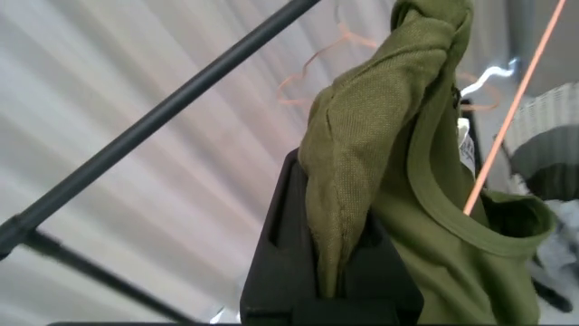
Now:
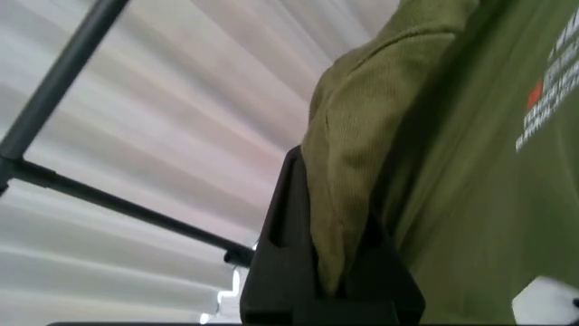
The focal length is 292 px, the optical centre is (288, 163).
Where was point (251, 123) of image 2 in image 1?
[238, 194]
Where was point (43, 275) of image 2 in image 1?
out of view
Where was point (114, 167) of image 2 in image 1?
[94, 215]
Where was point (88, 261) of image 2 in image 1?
[29, 312]
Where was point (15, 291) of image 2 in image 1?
out of view
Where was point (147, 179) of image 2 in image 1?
[122, 233]
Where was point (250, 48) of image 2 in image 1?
[252, 128]
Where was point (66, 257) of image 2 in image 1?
[5, 305]
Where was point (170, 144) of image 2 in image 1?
[156, 202]
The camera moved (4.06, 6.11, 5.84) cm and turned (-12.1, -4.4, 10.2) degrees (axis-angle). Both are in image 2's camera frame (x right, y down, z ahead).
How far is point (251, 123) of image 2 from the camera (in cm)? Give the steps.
Same point in image 1: (238, 194)
Lens distortion: small
With the camera's turn undone = (238, 194) rotated by (12.1, 4.4, -10.2) degrees = (262, 139)
Parallax in y = 139 − 123 = 16 px
Pixels from centre = 139 − 163 = -24 px
Depth = (focal length × move down − pixels from centre × move ahead) ÷ parallax = (292 × 6.11 − (-24) × 5.84) ÷ 16 = (1784.12 − (-140.16)) ÷ 16 = 1924.28 ÷ 16 = 120.3 cm
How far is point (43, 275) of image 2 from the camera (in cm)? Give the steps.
Same point in image 1: out of view, so can't triangulate
Depth ≈ 109.0 cm
